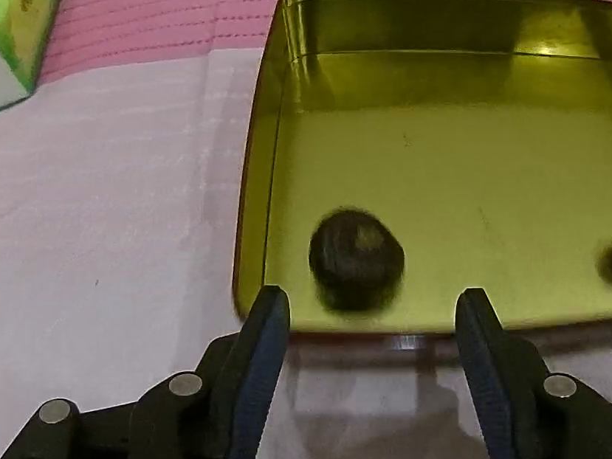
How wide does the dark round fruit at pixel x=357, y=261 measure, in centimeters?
3.6
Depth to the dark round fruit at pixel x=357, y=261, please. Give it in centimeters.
16.8
